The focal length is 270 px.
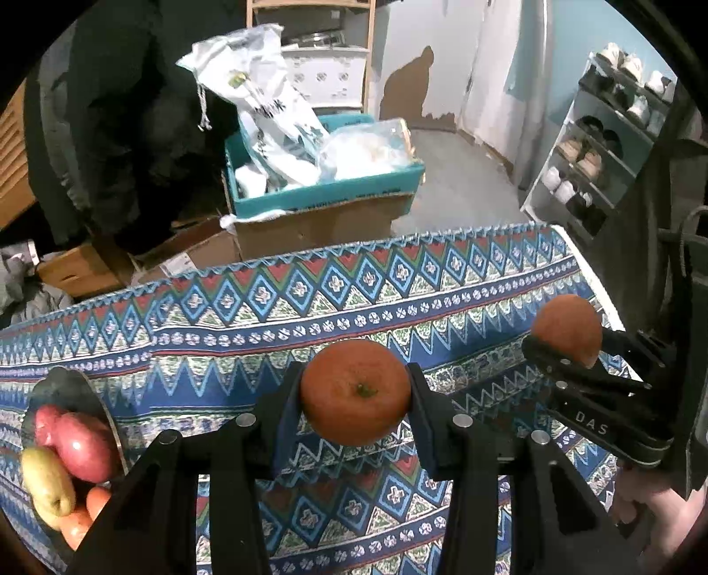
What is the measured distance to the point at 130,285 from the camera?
659 millimetres

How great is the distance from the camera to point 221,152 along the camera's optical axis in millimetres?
440

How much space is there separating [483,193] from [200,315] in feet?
4.174

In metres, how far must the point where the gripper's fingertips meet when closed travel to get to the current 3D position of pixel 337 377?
0.039

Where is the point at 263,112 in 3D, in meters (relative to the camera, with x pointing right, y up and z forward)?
(-0.143, 0.299, 0.344)

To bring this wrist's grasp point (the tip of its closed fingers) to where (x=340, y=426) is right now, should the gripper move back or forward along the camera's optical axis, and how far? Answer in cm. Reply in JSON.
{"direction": "back", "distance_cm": 4.2}

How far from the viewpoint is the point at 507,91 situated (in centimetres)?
105.1

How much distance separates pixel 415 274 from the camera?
0.944ft

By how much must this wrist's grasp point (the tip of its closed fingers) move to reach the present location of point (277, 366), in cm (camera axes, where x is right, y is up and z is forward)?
(-6.5, -2.6, 9.8)

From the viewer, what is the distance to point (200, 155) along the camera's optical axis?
1.350 feet

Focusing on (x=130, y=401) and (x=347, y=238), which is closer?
(x=130, y=401)

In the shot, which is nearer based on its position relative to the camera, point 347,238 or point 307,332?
point 307,332

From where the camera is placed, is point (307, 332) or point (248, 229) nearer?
point (307, 332)

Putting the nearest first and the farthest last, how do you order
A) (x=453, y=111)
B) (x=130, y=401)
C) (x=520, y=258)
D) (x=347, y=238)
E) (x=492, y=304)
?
(x=130, y=401), (x=492, y=304), (x=520, y=258), (x=347, y=238), (x=453, y=111)

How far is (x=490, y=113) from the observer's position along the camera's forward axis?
4.064 ft

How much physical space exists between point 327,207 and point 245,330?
28.3 cm

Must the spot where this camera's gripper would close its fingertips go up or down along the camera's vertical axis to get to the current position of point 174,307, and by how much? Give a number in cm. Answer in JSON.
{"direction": "up", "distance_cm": 2.6}

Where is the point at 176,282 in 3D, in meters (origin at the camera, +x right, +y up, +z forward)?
(-0.181, 0.016, 0.239)

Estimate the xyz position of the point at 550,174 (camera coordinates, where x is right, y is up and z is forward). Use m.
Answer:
(0.834, 0.519, 0.828)

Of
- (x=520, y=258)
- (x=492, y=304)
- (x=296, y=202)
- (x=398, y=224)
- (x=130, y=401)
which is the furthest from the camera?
(x=398, y=224)

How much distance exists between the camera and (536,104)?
33.76 inches

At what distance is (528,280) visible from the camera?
1.043ft

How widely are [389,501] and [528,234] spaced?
391 mm

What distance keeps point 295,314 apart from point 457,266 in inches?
7.57

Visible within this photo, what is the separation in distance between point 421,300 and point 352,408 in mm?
211

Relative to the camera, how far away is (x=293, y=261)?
0.272 m

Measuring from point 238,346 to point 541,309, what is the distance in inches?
10.04
